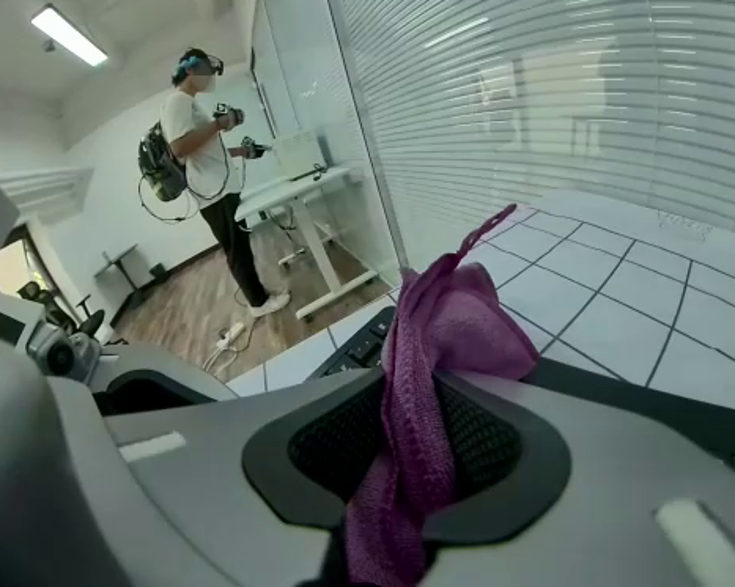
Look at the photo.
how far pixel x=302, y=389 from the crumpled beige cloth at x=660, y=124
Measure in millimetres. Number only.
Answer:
not found
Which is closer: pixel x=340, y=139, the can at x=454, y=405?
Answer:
not in this picture
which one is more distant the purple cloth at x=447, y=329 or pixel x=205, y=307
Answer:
pixel x=205, y=307
